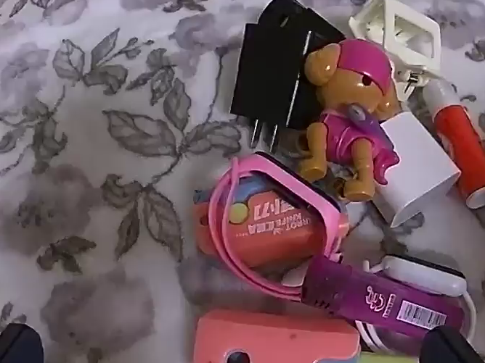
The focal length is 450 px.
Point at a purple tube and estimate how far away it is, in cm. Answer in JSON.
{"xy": [376, 296], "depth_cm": 16.9}
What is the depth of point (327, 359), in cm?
16.7
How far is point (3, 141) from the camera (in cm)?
27.7
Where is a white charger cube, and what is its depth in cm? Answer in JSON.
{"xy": [419, 167], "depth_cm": 19.2}
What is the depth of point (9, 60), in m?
0.31
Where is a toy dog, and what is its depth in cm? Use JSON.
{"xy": [346, 116], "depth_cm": 18.4}
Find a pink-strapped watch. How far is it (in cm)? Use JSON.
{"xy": [268, 225], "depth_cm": 19.9}
